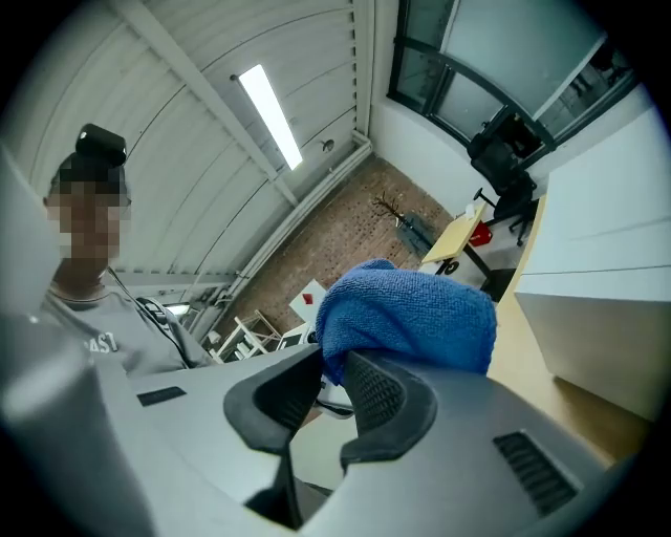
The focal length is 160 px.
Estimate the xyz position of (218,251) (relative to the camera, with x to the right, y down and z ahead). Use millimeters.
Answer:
(-1811, -227, 2220)

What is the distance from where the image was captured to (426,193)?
2.67 meters

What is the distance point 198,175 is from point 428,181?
3397 millimetres

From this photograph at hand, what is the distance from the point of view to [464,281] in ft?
6.06

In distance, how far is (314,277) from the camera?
2863mm

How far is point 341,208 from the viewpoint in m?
2.87

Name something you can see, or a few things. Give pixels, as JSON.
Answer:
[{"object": "cloth", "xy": [410, 314]}, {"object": "white microwave", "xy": [609, 294]}]

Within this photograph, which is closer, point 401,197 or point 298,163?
point 298,163

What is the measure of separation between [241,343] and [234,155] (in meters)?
2.72

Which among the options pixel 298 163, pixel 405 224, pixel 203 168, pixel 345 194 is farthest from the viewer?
pixel 345 194

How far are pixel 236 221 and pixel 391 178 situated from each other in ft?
9.43

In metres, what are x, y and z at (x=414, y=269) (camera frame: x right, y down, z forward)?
(1.483, 0.065, 2.660)

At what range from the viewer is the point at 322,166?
2.70 metres

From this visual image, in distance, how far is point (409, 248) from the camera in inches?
102.11

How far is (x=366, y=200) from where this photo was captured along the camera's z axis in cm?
282.0

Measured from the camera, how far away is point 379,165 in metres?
2.84

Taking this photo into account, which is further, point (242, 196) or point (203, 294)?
point (203, 294)

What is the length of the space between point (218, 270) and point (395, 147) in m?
3.86
